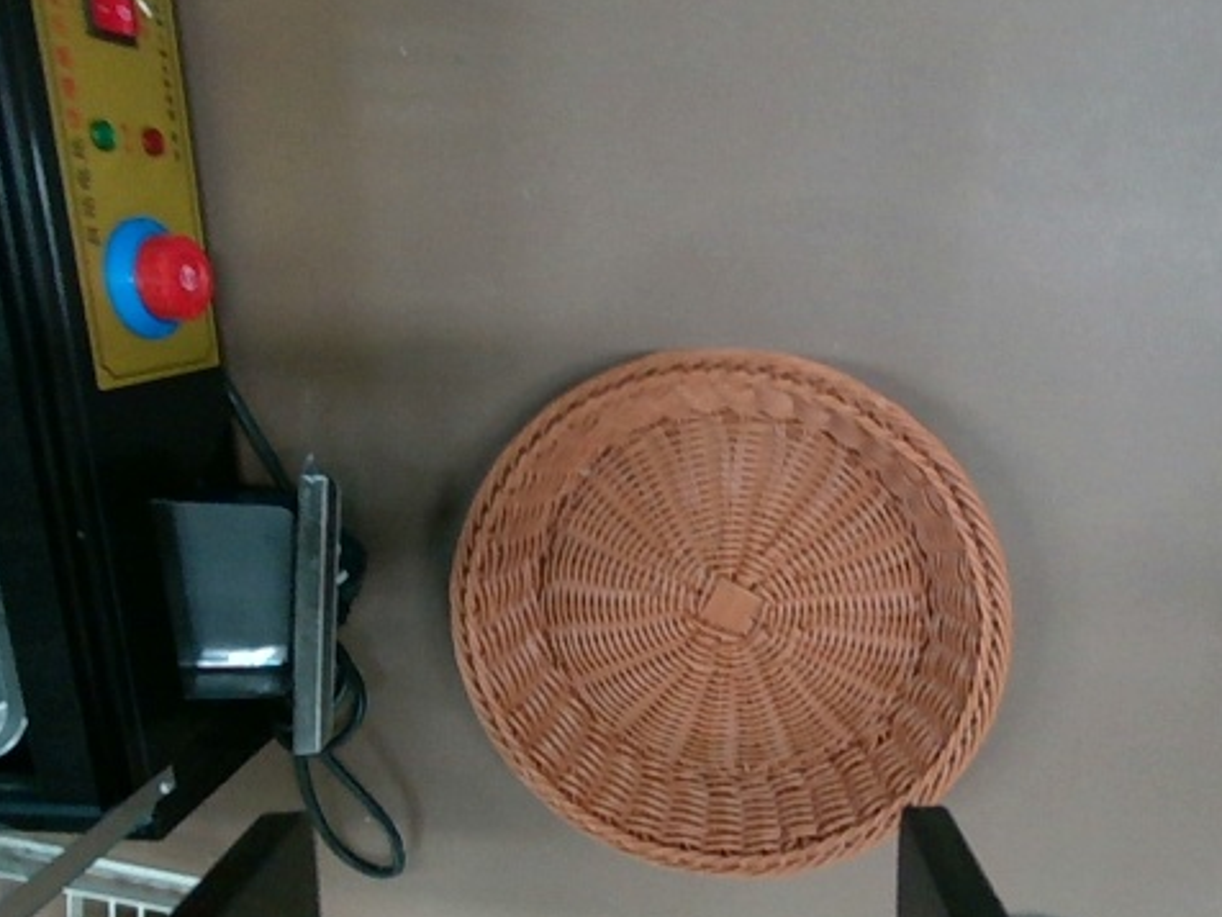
Q: Which would need the smaller protective sleeve, the red button at (175, 270) or the basket at (735, 594)? Format: JSON
A: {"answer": "the red button"}
Q: After spinning the image half a turn, is the red button at (175, 270) on the left-hand side? Format: JSON
A: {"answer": "no"}
